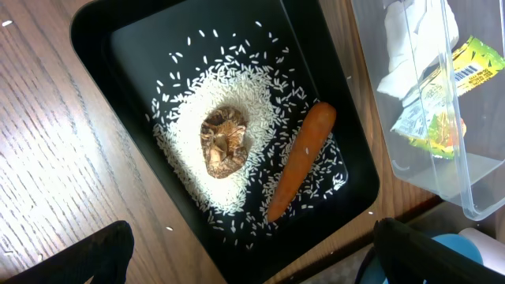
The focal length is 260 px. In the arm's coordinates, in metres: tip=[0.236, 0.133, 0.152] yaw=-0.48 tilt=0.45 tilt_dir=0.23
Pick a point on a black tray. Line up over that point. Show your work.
Black tray: at (293, 18)
Going straight down, the gripper lands at: (195, 150)
Gap right in the picture ~ 0.095 m
Gap up in the picture ~ 0.126 m
Picture right, in the arm's axes = (cos(yaw), sin(yaw)) = (cos(-0.48), sin(-0.48)) = (0.887, -0.462)
Picture up, in the arm's axes = (-sin(yaw), cos(yaw)) = (0.462, 0.887)
Move = gap right * picture right + gap up * picture up = 0.095 * (0.887, -0.462) + 0.126 * (0.462, 0.887) = (0.142, 0.068) m
Target = tip + move = (0.236, 0.133) + (0.142, 0.068) = (0.378, 0.201) m
Length of the move = sqrt(0.142**2 + 0.068**2) = 0.157 m
Lined up already (within 0.02 m)? 0.157 >= 0.02, so no
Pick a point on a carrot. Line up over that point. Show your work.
Carrot: at (321, 115)
Going straight down, the gripper lands at: (195, 150)
Gap right in the picture ~ 0.118 m
Gap up in the picture ~ 0.035 m
Picture right, in the arm's axes = (cos(yaw), sin(yaw)) = (cos(-0.48), sin(-0.48)) = (0.887, -0.462)
Picture up, in the arm's axes = (-sin(yaw), cos(yaw)) = (0.462, 0.887)
Move = gap right * picture right + gap up * picture up = 0.118 * (0.887, -0.462) + 0.035 * (0.462, 0.887) = (0.121, -0.023) m
Target = tip + move = (0.236, 0.133) + (0.121, -0.023) = (0.357, 0.110) m
Length of the move = sqrt(0.121**2 + (-0.023)**2) = 0.123 m
Lined up already (within 0.02 m)? 0.123 >= 0.02, so no
